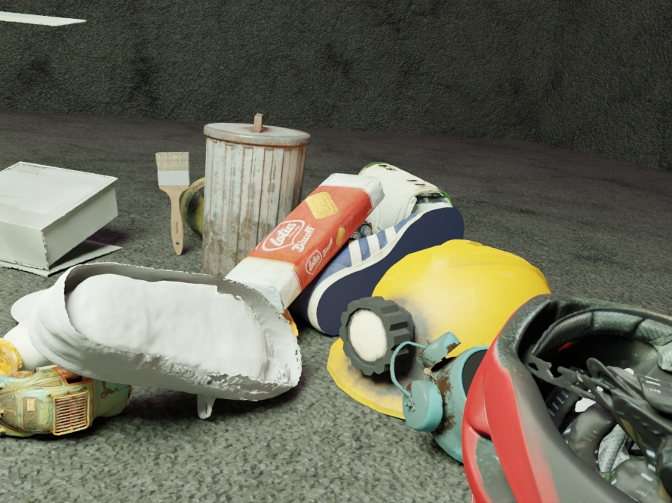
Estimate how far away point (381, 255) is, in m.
0.775
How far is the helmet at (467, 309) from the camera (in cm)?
67.0
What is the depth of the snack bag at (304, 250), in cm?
76.9
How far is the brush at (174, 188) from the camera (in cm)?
95.2
